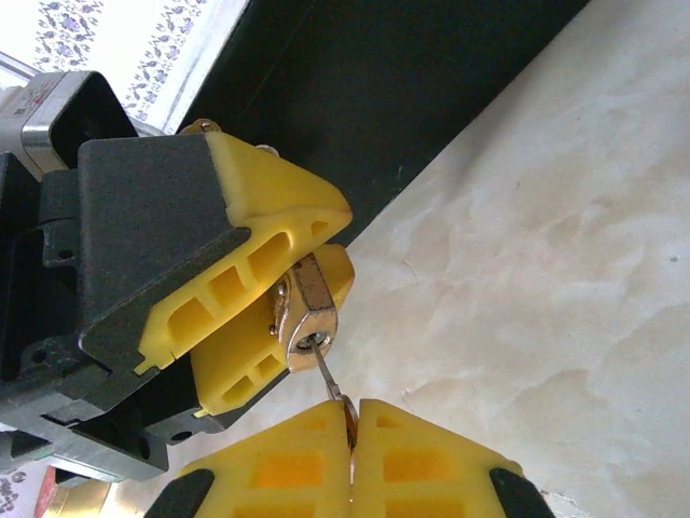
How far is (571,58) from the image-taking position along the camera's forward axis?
13.0 cm

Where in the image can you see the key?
[329,378]

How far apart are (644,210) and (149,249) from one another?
4.40 inches

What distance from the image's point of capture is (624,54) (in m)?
0.116

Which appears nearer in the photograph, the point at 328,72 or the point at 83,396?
the point at 83,396

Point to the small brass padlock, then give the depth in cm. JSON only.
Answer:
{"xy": [305, 313], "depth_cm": 10.1}

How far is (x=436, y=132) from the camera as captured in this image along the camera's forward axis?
0.519 ft

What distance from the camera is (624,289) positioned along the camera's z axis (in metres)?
0.096

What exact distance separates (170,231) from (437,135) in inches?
4.23

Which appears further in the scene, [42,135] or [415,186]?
[415,186]

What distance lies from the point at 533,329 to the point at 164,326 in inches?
3.55

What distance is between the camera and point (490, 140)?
0.480 ft

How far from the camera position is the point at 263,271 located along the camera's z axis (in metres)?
0.103

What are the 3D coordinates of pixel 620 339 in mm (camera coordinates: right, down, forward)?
(61, 17, 93)

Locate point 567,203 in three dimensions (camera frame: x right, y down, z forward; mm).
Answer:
(61, -16, 115)

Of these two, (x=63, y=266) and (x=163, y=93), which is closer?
(x=63, y=266)

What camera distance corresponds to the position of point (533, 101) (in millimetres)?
137

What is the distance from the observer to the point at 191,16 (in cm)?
56.4

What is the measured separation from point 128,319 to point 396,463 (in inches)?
2.25
